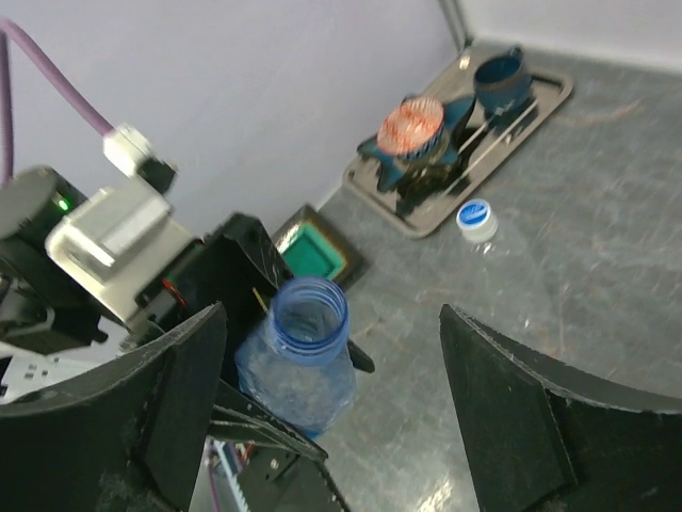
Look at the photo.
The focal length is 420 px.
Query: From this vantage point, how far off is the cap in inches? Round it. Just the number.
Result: 14
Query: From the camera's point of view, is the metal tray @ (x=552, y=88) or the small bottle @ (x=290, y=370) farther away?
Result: metal tray
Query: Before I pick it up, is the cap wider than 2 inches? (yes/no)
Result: no
